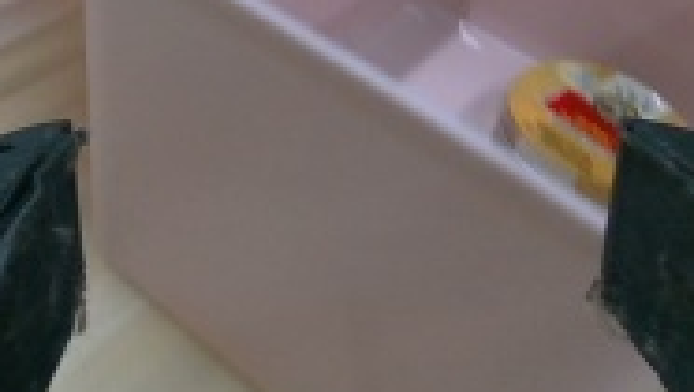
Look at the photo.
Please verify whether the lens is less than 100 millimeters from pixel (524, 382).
no
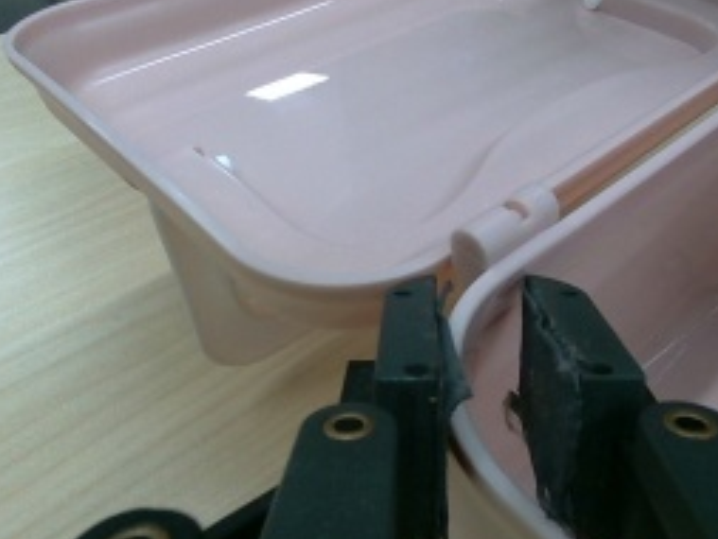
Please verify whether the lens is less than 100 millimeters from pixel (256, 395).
no
